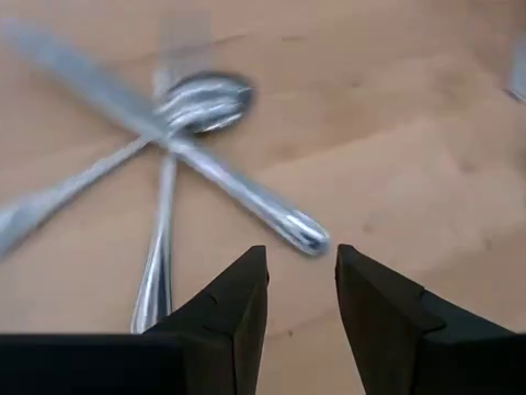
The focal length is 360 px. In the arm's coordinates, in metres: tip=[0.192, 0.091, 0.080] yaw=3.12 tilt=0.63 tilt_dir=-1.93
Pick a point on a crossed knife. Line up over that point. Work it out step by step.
Crossed knife: pixel (167, 144)
Spot straight below the gripper: (247, 274)
Gap right in the picture ≈ -0.047 m
Gap up in the picture ≈ 0.073 m
Picture right, in the arm's axes = (cos(yaw), sin(yaw)) = (cos(3.12), sin(3.12)) = (-1.000, 0.022)
Picture up, in the arm's axes = (-sin(yaw), cos(yaw)) = (-0.022, -1.000)
Move = gap right × picture right + gap up × picture up = -0.047 × (-1.000, 0.022) + 0.073 × (-0.022, -1.000) = (0.045, -0.074) m
Goal = tip + move = (0.192, 0.091) + (0.045, -0.074) = (0.237, 0.017) m
Length of the move = √(0.045² + (-0.074)²) = 0.087 m
Lined up already (within 0.02 m)? 0.087 ≥ 0.02, so no
